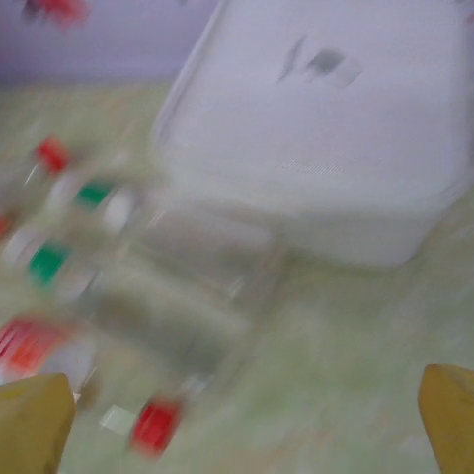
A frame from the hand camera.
**Pushing the white box at (334, 118) rightward: does that bring it nearer the image centre?**
No.

**If this photo were printed on thin paper and viewed from the back against a light, which side would the red cap at (153, 424) be on, left or right?**
Right.

